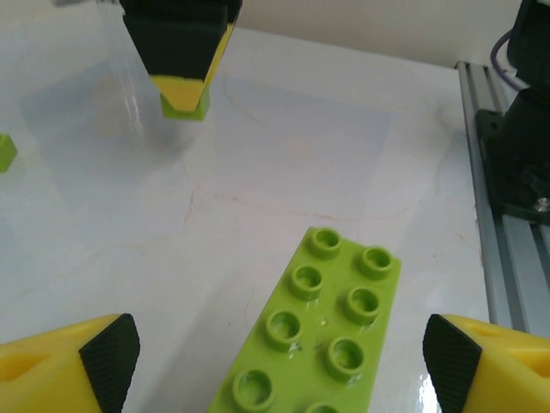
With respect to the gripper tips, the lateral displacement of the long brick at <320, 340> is 1 centimeter right.
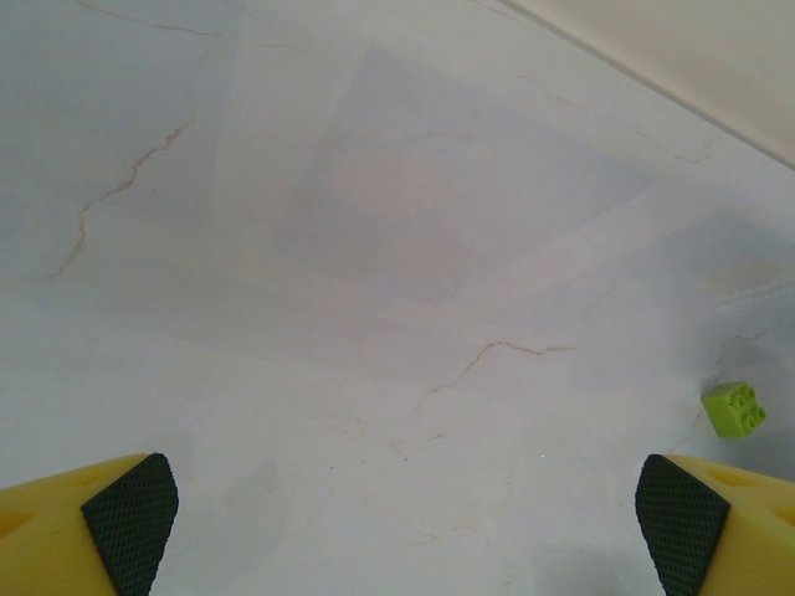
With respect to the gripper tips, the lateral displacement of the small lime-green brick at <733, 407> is 24 centimeters right.
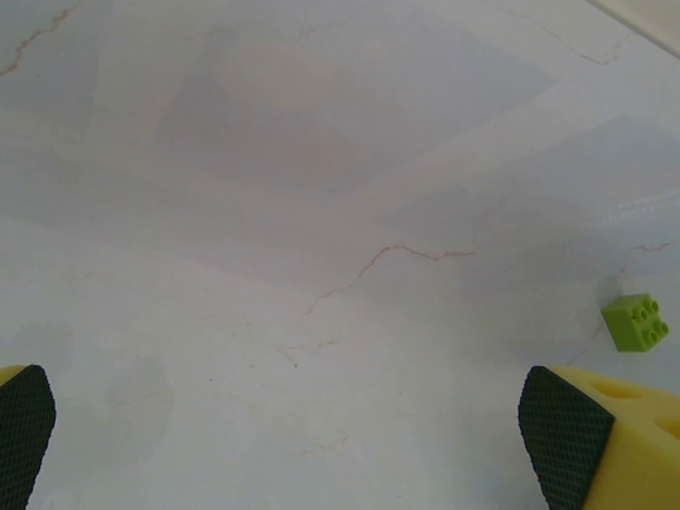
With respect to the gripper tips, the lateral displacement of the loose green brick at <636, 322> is 25 centimeters right.
